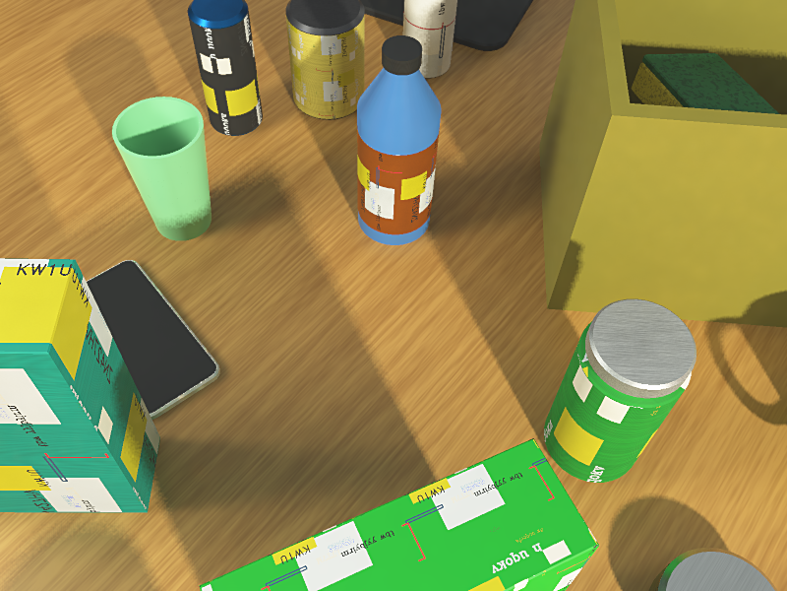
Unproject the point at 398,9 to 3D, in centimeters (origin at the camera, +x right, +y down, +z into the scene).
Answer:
(0.6, -32.7, 91.2)

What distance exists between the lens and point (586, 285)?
659 millimetres

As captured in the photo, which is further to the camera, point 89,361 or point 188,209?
point 188,209

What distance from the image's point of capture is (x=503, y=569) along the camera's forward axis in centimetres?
35.3

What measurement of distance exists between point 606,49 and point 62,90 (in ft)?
1.865

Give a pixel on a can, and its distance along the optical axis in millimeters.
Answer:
[226, 64], 724 millimeters

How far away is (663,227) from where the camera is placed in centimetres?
59.4

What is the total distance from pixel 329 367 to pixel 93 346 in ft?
0.746

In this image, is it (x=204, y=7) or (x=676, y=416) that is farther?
(x=204, y=7)

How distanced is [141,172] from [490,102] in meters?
0.379

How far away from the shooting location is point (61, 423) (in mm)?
456

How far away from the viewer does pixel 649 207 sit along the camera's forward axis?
0.577 meters

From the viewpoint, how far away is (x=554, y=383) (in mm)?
648

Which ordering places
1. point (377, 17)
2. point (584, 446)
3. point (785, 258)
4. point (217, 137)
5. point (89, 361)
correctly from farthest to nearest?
point (377, 17)
point (217, 137)
point (785, 258)
point (584, 446)
point (89, 361)

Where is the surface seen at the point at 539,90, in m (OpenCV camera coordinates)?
(0.157, -0.220, 0.854)

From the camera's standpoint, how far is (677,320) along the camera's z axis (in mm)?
509

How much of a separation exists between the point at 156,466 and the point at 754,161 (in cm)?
47.6

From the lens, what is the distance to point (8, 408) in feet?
1.446
